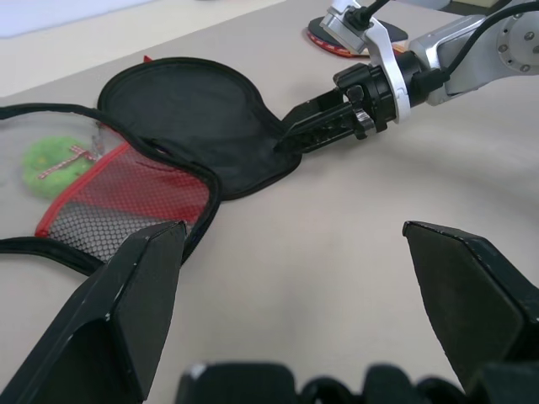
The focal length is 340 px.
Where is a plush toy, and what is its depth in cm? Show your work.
Pixel: (55, 160)
Edge pixels: (26, 185), (78, 141)
Apparent size = √((78 - 26)² + (185 - 141)²) = 68 px
True size ≈ 6.2 cm
Distance = focal length · true size / apparent size = 340 · 6.2 / 68 = 31.0 cm
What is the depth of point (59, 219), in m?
0.252
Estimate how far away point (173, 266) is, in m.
0.095
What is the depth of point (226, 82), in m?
0.411
